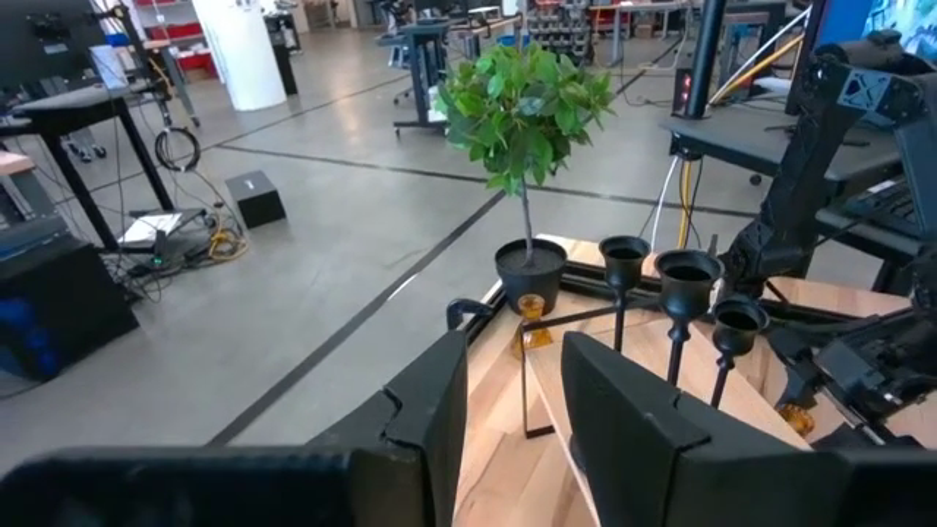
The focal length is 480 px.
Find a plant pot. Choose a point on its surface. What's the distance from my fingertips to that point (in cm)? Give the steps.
Where the fingertips would meet: pixel (516, 350), depth ≈ 11.0 cm
Plant pot: pixel (529, 280), depth ≈ 75.9 cm
Forward = object depth - fingertip depth = 75.9 - 11.0 = 64.9 cm
Right of the fingertips ≈ 8.0 cm
Down from the fingertips ≈ 0.1 cm
Total distance = √(forward² + right² + down²) = √(64.9² + 8.0² + 0.1²) = 65.4 cm
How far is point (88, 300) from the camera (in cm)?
220.5
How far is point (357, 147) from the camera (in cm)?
451.4
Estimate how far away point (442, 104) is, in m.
0.628
